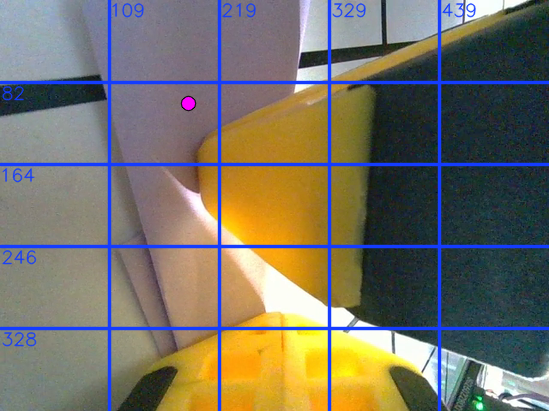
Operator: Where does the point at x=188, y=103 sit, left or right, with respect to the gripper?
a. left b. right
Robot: a. left
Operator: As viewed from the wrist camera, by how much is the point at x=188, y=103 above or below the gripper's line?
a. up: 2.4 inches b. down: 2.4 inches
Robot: a. up: 2.4 inches
